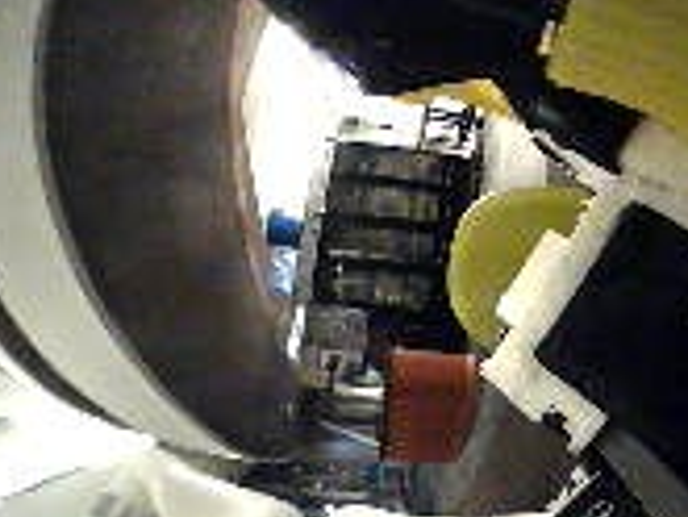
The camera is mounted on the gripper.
**Question:** What distance is pixel (x=485, y=273) from the camera at? In centimeters, please.
**Answer:** Roughly 66 centimeters

**Question:** What distance is pixel (x=202, y=268) from the camera at? In centimeters, please.
**Answer:** Roughly 251 centimeters

**Question:** What distance is pixel (x=189, y=193) from the camera at? In centimeters, please.
**Answer:** Roughly 221 centimeters

**Question:** What distance is pixel (x=494, y=231) from the camera at? In centimeters, please.
**Answer:** Roughly 63 centimeters

**Question:** What distance is pixel (x=214, y=118) from the camera at? In centimeters, please.
**Answer:** Roughly 222 centimeters

**Question:** What distance is pixel (x=243, y=214) from the camera at? In centimeters, please.
**Answer:** Roughly 293 centimeters

